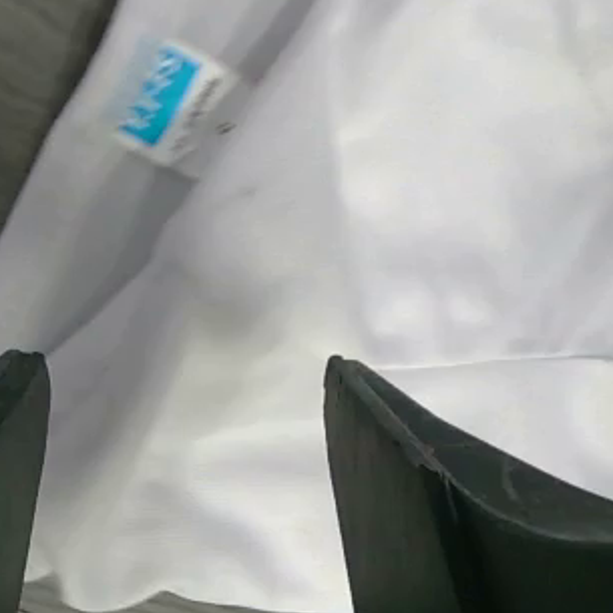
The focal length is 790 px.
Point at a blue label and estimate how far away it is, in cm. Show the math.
Pixel: (155, 107)
Edges: (139, 140), (183, 52)
Size in pixels = sqrt((183 - 139)^2 + (140 - 52)^2) = 98 px
Actual size: about 2.1 cm
Depth = focal length * actual size / size in pixels = 790 * 2.1 / 98 = 16.9 cm
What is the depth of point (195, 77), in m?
0.170
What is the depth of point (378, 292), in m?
0.210
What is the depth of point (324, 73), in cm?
18.6
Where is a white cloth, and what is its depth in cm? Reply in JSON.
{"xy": [501, 17], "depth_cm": 20.1}
